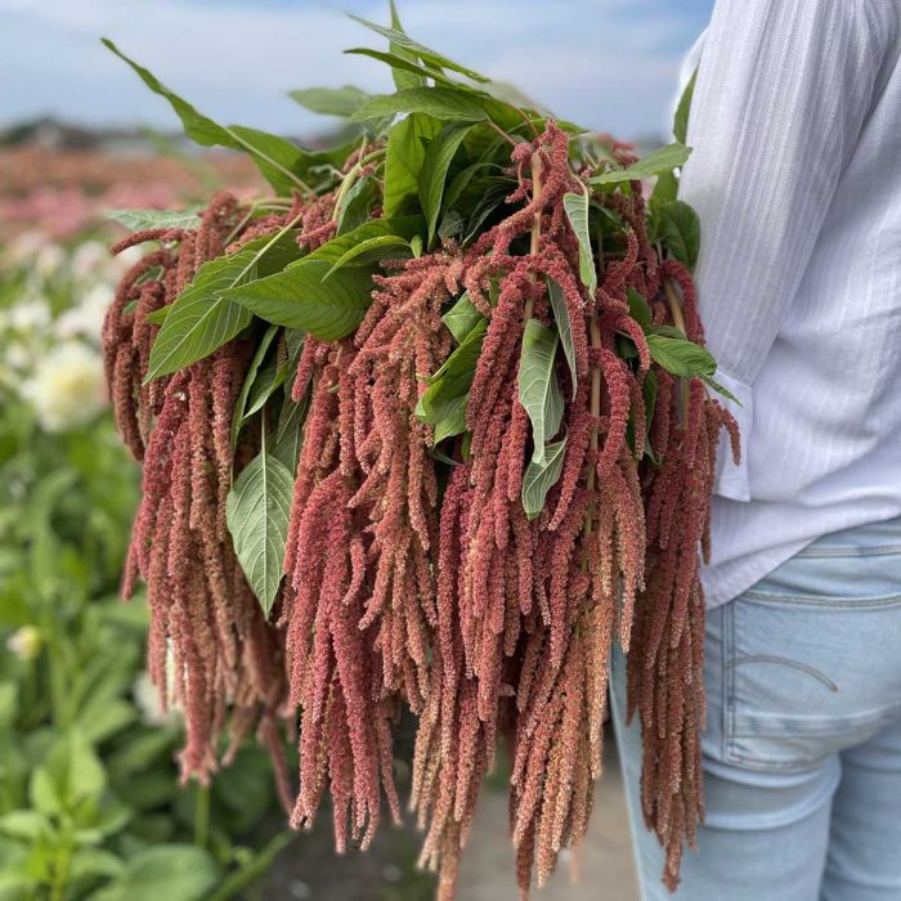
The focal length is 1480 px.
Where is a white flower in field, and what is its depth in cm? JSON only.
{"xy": [67, 386], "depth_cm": 171.9}
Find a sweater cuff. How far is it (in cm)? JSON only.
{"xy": [725, 462], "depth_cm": 92.3}
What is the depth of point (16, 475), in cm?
189.2
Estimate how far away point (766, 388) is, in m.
0.93
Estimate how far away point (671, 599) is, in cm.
87.3
